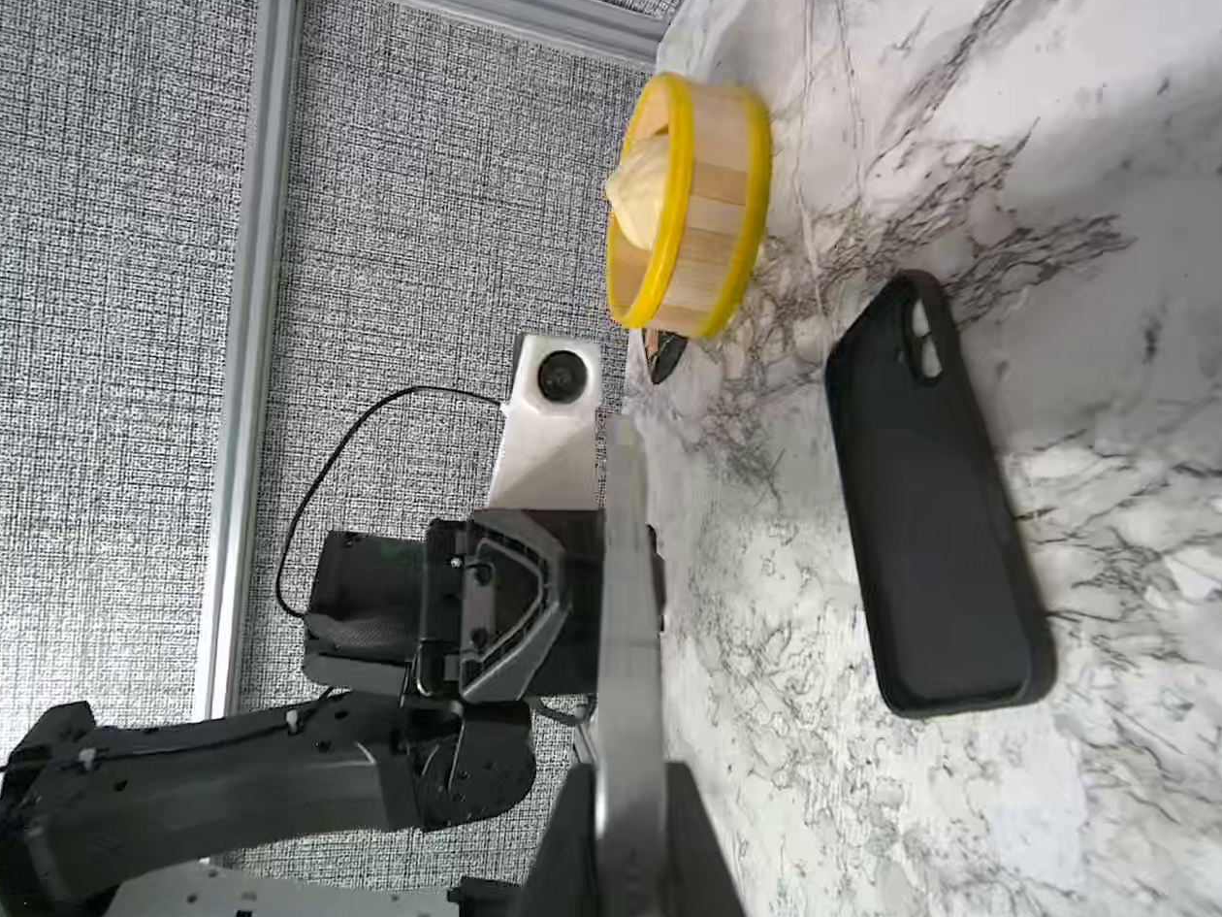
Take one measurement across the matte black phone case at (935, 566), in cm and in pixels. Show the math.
Real span ≈ 15.3 cm
Edges: (858, 317), (980, 708)
Span in pixels = sqrt((980 - 858)^2 + (708 - 317)^2) = 410 px
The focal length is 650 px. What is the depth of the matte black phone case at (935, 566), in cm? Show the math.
Depth = focal length * real span / span in pixels = 650 * 15.3 / 410 = 24.3 cm
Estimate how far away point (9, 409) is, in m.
0.62
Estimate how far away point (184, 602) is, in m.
0.67
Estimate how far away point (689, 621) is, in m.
0.47
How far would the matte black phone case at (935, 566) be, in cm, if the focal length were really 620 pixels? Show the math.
Depth = focal length * real span / span in pixels = 620 * 15.3 / 410 = 23.1 cm
